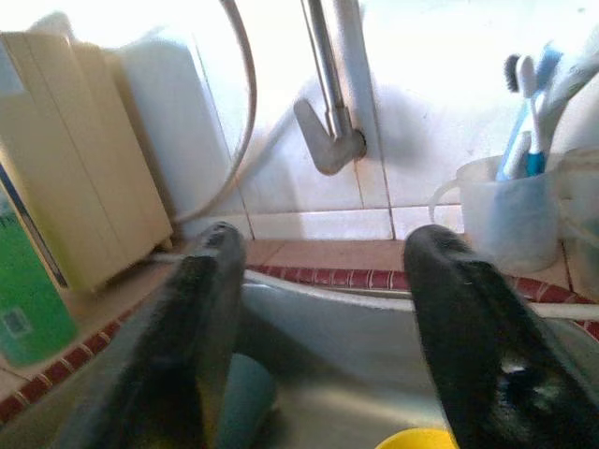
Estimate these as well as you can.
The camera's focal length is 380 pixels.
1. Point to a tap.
328,130
